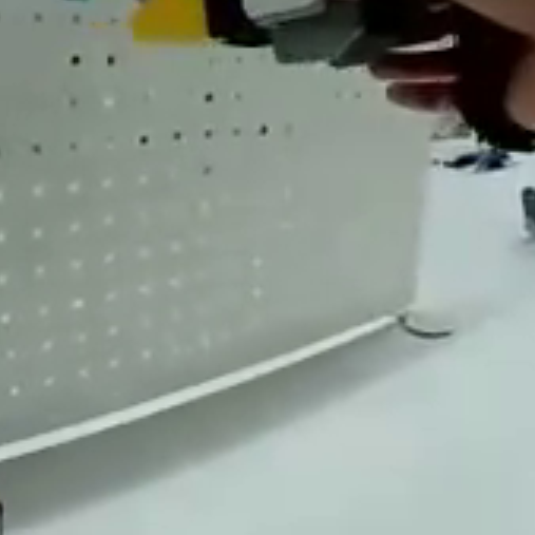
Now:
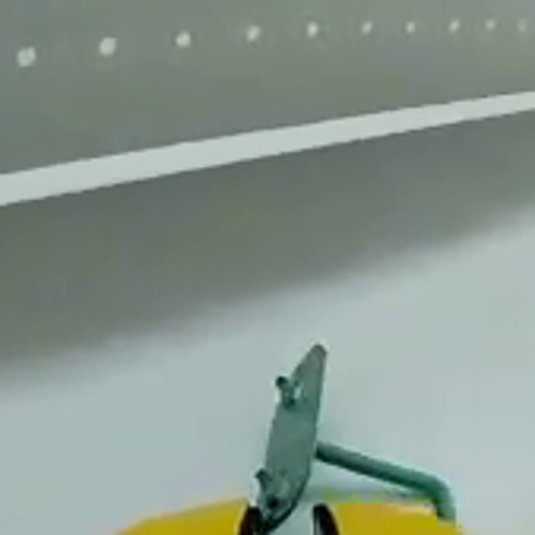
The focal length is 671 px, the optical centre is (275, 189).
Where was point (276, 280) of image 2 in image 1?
[39, 512]
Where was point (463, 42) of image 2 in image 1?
[162, 360]
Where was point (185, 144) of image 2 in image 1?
out of view
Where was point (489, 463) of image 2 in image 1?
out of view
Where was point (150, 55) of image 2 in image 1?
out of view
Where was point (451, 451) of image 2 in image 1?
out of view
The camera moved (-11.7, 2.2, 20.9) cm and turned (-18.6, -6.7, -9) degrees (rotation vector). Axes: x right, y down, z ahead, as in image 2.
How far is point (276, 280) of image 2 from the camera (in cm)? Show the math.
In image 1: (39, 512)
Lens distortion: too large to triangulate
Depth by eye ≈ 19.6 cm
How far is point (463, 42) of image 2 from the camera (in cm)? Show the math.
In image 1: (162, 360)
Lens distortion: too large to triangulate
Depth by eye ≈ 28.8 cm
